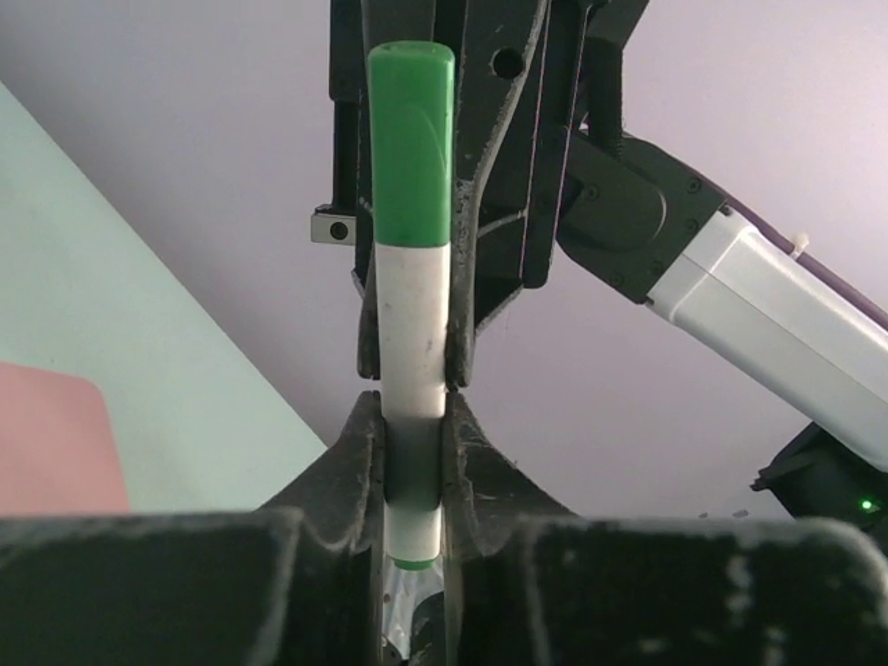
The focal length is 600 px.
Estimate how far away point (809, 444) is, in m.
0.354
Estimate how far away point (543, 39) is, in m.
0.161
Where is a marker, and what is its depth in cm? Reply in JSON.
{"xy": [411, 65], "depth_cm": 8.7}
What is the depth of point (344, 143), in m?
0.193
